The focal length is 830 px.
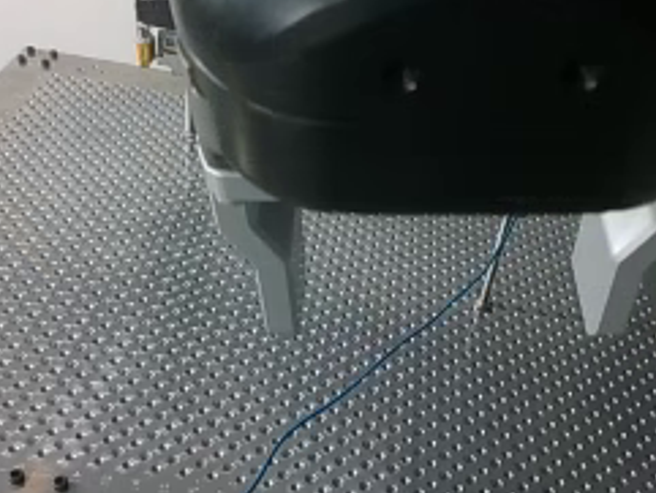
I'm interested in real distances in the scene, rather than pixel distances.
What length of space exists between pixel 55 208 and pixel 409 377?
395 millimetres

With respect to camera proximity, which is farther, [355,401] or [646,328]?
[646,328]

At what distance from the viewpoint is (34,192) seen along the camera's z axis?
2.816ft

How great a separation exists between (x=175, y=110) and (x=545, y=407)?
0.594 meters

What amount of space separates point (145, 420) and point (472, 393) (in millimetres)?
266

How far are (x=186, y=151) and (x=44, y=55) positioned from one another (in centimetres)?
29.0

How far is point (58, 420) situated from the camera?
619mm

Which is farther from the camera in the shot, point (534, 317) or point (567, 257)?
point (567, 257)

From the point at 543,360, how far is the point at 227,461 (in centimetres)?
30.1

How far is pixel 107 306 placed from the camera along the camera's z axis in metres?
0.728

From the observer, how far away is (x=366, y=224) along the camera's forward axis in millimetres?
880

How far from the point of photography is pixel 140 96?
1.058 m

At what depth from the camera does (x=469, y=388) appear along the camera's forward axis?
2.273 feet

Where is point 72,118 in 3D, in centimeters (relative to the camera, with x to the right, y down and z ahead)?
(-29.5, -14.7, 99.0)

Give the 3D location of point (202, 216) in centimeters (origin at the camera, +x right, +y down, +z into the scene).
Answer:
(-12.8, -3.0, 86.1)

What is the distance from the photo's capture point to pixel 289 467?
0.604 m

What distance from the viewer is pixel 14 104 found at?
100.2cm

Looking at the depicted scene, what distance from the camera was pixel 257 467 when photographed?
60.3cm

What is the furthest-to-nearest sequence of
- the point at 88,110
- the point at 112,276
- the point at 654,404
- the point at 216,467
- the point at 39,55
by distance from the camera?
the point at 39,55 → the point at 88,110 → the point at 112,276 → the point at 654,404 → the point at 216,467

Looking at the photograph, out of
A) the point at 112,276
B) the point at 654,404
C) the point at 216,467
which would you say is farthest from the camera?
the point at 112,276

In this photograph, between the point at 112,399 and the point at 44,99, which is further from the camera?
the point at 44,99

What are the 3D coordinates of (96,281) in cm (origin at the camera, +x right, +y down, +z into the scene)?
(-20.6, 3.2, 75.4)

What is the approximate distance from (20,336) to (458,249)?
0.431 m
